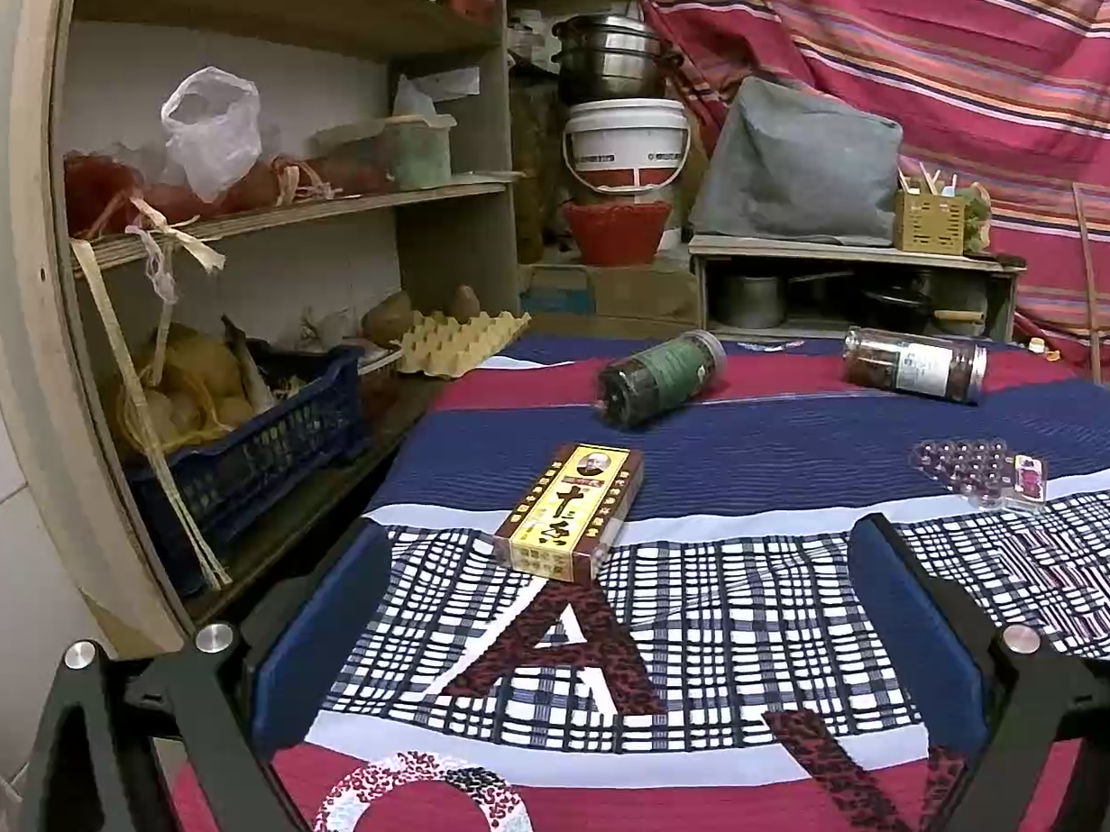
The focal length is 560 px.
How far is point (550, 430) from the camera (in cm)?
46.9
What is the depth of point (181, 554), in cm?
33.3
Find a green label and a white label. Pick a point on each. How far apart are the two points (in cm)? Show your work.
Green label: pixel (662, 379), depth ≈ 46.8 cm
White label: pixel (916, 364), depth ≈ 48.1 cm
Difference in the image plane ≈ 25.0 cm
Depth difference = 48.1 − 46.8 = 1.3 cm
Total distance = √(difference in the image plane² + depth difference²) = √(25.0² + 1.3²) = 25.0 cm
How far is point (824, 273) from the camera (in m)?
1.226
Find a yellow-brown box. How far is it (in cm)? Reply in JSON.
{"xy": [573, 510], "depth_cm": 32.1}
